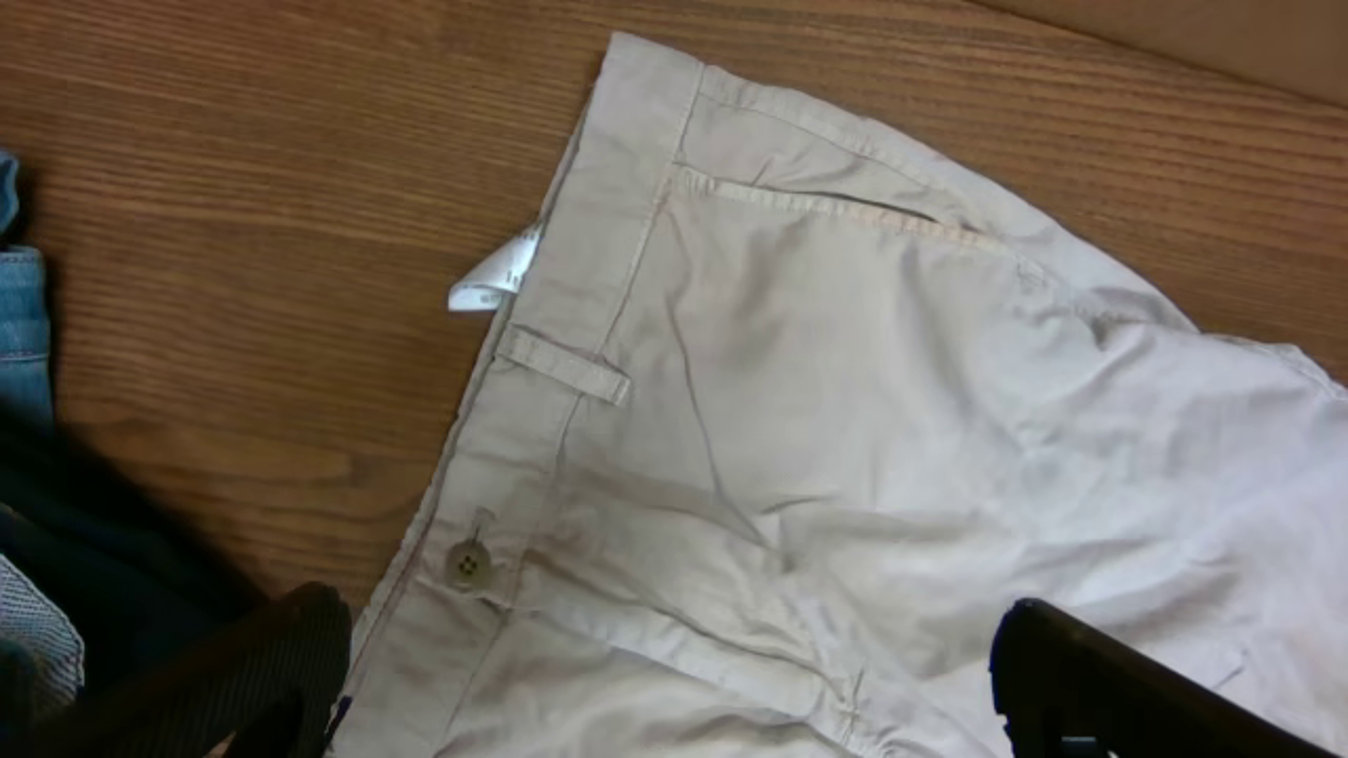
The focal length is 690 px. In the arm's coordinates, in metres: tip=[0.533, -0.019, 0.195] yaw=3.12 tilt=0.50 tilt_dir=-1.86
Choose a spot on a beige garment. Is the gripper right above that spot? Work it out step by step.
Beige garment: at (849, 420)
Where the gripper would land: (607, 470)
Offset right in the picture ≈ 0.108 m
Offset up in the picture ≈ 0.022 m
Picture right, in the arm's axes = (cos(yaw), sin(yaw)) = (cos(3.12), sin(3.12)) = (-1.000, 0.022)
Picture up, in the arm's axes = (-sin(yaw), cos(yaw)) = (-0.022, -1.000)
Move = offset right × picture right + offset up × picture up = 0.108 × (-1.000, 0.022) + 0.022 × (-0.022, -1.000) = (-0.108, -0.020) m
New position = tip + move = (0.533, -0.019) + (-0.108, -0.020) = (0.425, -0.039) m
Length of the move = √((-0.108)² + (-0.020)²) = 0.110 m
Lined up (within 0.02 m)? 0.110 ≥ 0.02, so no
